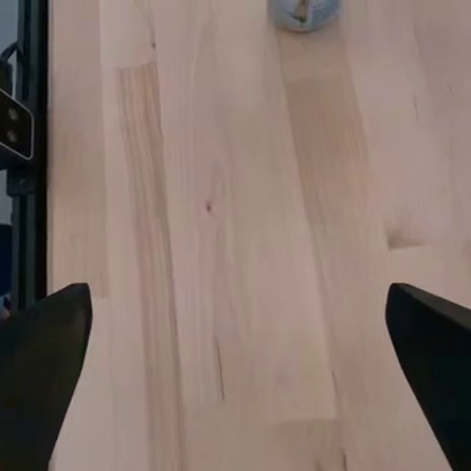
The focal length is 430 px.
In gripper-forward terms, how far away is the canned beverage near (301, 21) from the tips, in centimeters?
Around 25.3 cm to go.
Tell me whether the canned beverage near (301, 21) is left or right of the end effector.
Right, as far as I can tell.
